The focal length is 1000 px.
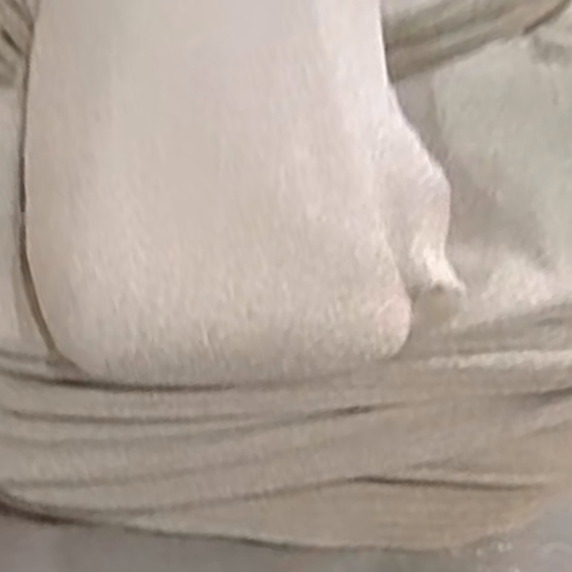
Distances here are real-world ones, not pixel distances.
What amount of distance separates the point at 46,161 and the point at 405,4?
302 mm

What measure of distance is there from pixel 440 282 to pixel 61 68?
291 mm

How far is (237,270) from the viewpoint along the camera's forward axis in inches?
20.75

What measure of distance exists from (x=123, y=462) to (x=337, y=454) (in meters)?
0.12

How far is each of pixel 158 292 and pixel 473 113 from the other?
0.27m

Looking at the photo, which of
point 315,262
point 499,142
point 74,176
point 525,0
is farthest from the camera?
point 525,0

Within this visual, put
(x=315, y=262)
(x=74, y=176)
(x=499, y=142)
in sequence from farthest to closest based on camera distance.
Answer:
(x=499, y=142), (x=74, y=176), (x=315, y=262)

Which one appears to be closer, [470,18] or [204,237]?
[204,237]

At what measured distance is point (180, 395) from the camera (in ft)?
1.82

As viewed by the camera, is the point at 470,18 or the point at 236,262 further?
the point at 470,18

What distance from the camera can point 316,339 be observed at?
512 mm

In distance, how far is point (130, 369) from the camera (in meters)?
0.52

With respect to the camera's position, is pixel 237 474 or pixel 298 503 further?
pixel 298 503

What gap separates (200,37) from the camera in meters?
0.65

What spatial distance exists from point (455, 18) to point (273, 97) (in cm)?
19.9

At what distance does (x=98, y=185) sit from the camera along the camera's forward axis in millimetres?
566

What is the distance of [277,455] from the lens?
22.79 inches

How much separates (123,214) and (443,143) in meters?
0.24

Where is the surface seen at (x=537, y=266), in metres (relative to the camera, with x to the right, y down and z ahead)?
(0.148, -0.011, 0.584)

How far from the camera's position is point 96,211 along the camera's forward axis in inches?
21.73

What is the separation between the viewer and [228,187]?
1.820 feet

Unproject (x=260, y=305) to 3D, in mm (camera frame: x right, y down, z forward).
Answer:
(-13, 10, 517)

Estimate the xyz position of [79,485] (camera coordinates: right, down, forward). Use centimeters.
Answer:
(-12.3, 11.9, 59.2)
